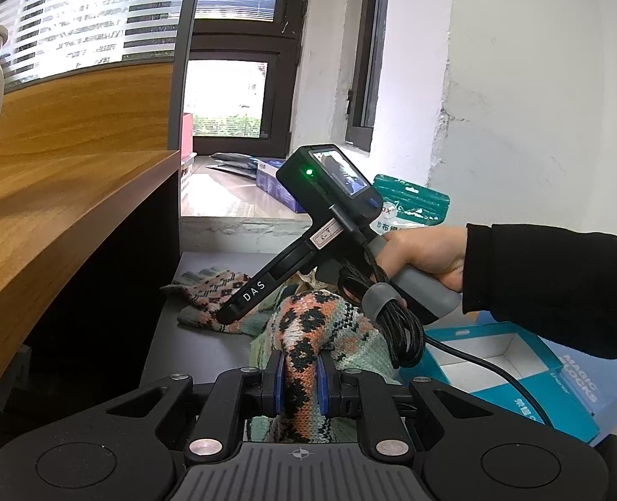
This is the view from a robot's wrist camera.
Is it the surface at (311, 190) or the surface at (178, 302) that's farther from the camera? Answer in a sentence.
Looking at the surface at (311, 190) and the surface at (178, 302), the one further back is the surface at (178, 302).
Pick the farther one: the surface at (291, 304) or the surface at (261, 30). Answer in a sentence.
In this photo, of the surface at (291, 304) and the surface at (261, 30), the more distant one is the surface at (261, 30).
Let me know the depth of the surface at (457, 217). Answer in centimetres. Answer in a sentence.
From the viewpoint of this photo, the surface at (457, 217) is 56.4 cm away.
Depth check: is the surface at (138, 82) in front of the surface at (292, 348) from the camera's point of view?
no
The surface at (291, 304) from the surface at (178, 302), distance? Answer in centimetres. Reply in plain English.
Straight-line distance, the surface at (291, 304) to the surface at (178, 302): 24.5 cm.
